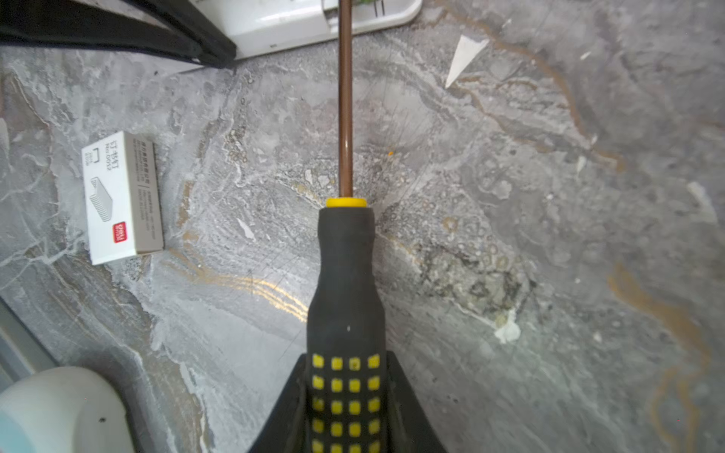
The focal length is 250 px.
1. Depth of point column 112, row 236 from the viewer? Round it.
Maybe 12 centimetres.
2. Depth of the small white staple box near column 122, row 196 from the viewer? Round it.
Maybe 12 centimetres.
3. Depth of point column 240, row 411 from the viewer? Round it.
Maybe 11 centimetres.
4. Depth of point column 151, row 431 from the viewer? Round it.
Maybe 13 centimetres.
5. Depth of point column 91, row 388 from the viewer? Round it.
Maybe 12 centimetres.
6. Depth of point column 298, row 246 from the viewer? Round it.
Maybe 11 centimetres.
